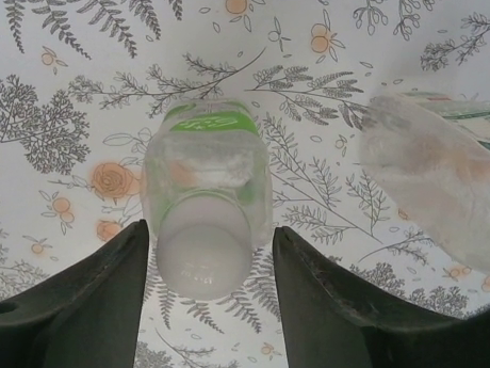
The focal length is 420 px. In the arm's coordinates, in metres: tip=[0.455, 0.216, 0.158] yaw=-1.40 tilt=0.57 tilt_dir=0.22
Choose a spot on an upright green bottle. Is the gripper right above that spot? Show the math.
Upright green bottle: at (209, 154)
Going straight down, the gripper lands at: (210, 232)
Gap right in the picture ≈ -0.002 m
Gap up in the picture ≈ 0.023 m
Picture right, in the arm's axes = (cos(yaw), sin(yaw)) = (cos(-1.40), sin(-1.40)) = (0.170, -0.985)
Picture up, in the arm's axes = (-sin(yaw), cos(yaw)) = (0.985, 0.170)
Move = gap right × picture right + gap up × picture up = -0.002 × (0.170, -0.985) + 0.023 × (0.985, 0.170) = (0.022, 0.006) m
Target = tip + move = (0.455, 0.216) + (0.022, 0.006) = (0.477, 0.222) m
Length of the move = √(0.022² + 0.006²) = 0.023 m
Lined up (within 0.02 m)? 0.023 ≥ 0.02, so no
